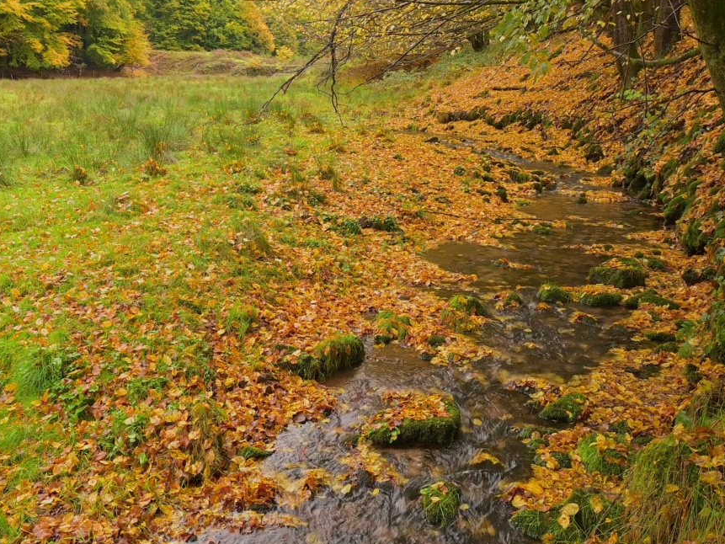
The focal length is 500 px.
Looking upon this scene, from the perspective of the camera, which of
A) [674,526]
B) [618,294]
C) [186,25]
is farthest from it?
[186,25]

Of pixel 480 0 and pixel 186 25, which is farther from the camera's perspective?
pixel 186 25

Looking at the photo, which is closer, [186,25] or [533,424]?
[533,424]

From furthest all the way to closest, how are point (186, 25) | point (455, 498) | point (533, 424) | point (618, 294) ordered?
point (186, 25), point (618, 294), point (533, 424), point (455, 498)

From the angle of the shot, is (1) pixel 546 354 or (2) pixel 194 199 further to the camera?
(2) pixel 194 199

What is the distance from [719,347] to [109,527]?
563cm

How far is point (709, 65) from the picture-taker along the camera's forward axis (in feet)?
20.7

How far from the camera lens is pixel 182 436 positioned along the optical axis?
438 cm

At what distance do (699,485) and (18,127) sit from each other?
46.5 ft

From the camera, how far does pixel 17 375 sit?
15.3 ft

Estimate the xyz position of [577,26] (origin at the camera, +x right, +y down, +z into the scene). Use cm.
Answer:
(177, -203, 432)

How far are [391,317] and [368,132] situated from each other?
1136cm

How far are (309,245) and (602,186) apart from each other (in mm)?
7735

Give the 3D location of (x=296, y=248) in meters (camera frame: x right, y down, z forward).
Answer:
(-1.07, -0.38, 8.03)

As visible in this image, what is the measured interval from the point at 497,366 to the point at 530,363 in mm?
372

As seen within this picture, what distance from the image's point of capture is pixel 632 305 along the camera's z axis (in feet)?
22.1

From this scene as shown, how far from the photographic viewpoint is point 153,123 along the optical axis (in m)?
12.8

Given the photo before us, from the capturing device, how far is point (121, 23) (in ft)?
122

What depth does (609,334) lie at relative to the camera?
6200mm

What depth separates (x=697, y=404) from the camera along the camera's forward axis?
4164 millimetres

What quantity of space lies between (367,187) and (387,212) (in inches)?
56.2

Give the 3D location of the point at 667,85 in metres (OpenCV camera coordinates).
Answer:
(7.28, -4.48, 12.63)

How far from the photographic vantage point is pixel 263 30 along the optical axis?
52.6 m
